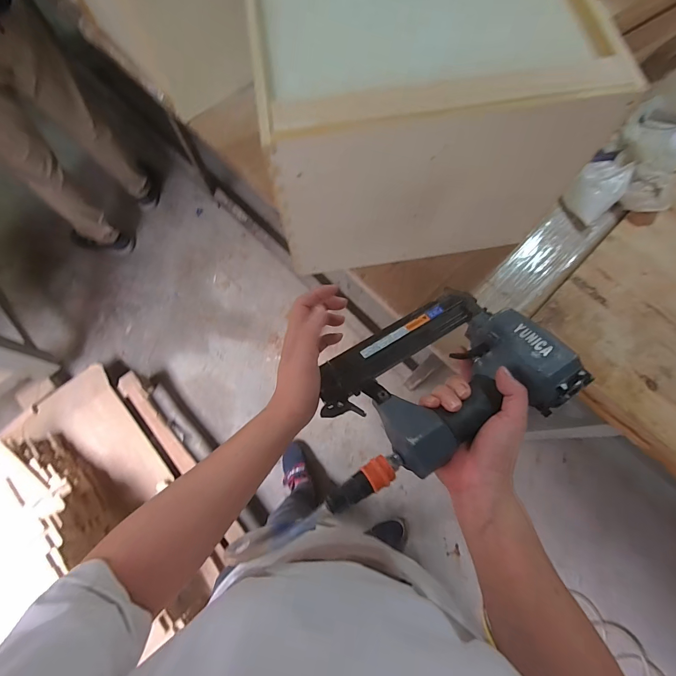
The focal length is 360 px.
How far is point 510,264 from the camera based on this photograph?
601 mm

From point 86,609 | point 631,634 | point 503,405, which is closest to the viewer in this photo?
point 86,609

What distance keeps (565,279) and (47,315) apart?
5.601 feet

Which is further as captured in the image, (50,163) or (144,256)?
(144,256)

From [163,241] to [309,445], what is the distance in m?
1.06

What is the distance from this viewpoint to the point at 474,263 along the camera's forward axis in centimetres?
60.8

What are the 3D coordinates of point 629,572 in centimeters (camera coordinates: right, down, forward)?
(91.6, 73.7, 111.7)

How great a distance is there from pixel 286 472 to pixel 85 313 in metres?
1.02

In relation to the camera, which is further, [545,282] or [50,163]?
[50,163]

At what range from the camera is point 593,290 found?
58.0cm

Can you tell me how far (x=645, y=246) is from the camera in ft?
1.98

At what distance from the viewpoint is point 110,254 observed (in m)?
1.47

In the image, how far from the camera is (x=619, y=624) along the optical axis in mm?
1115

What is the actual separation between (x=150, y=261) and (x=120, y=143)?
0.62 meters

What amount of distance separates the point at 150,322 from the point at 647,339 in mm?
1511

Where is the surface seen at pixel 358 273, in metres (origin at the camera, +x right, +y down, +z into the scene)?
(0.036, -0.111, 0.608)

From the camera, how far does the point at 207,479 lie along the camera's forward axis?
316 mm

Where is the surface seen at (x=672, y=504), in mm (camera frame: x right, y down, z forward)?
(1002, 499, 1067)

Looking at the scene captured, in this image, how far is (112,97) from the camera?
165.8 cm

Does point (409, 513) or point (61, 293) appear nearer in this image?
point (409, 513)

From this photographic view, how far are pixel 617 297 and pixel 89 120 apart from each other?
154.0cm

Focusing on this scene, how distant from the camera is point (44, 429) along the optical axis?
1186mm

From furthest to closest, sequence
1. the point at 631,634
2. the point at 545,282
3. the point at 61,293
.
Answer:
1. the point at 61,293
2. the point at 631,634
3. the point at 545,282
